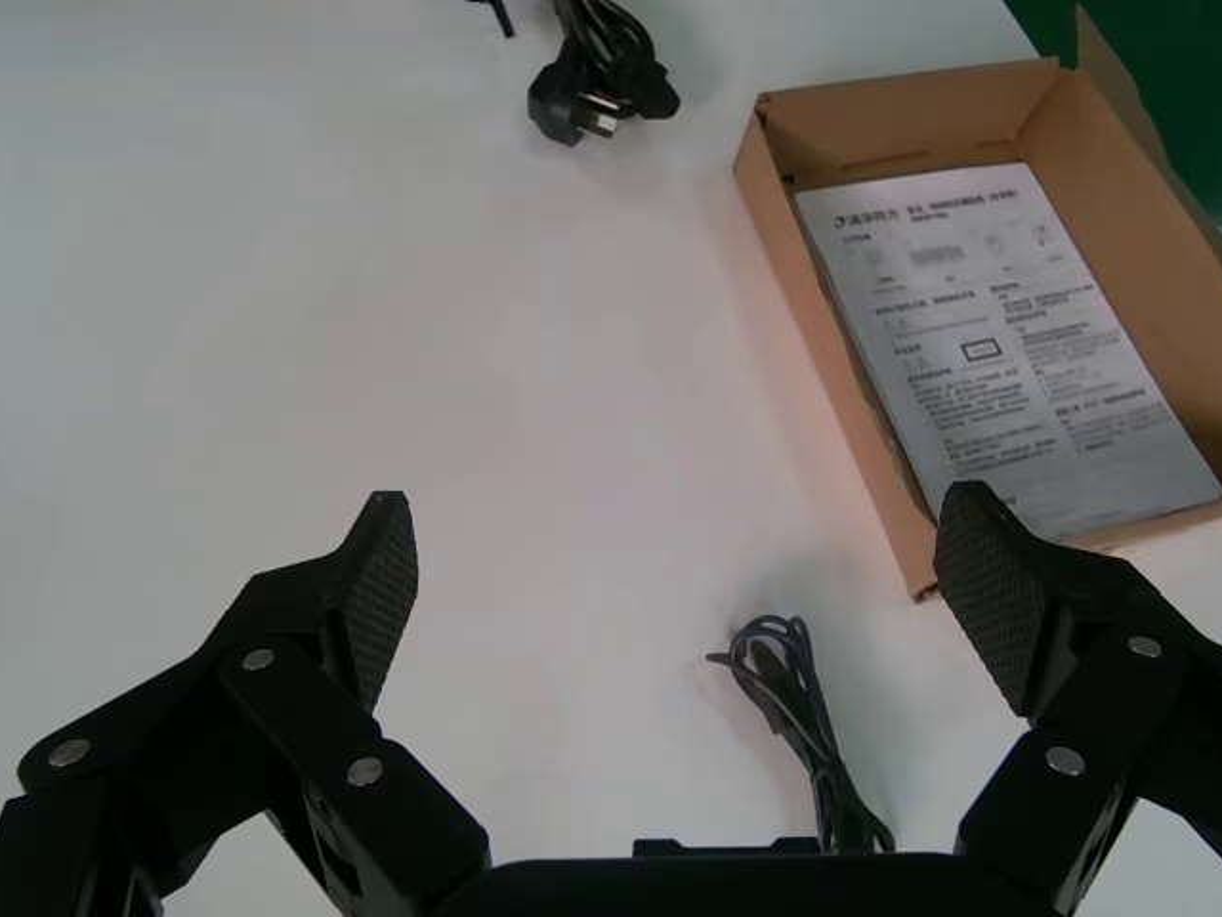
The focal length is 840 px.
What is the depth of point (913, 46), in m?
0.504
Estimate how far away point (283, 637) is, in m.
0.104
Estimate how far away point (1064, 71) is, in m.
0.439
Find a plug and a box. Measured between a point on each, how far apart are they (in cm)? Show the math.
Plug: at (568, 109), depth ~ 39.5 cm
Box: at (1007, 113), depth ~ 45.6 cm
Offset across the image ~ 24.0 cm
Depth offset = 45.6 - 39.5 = 6.1 cm
Total distance = sqrt(offset across the image**2 + depth offset**2) = sqrt(24.0**2 + 6.1**2) = 24.8 cm
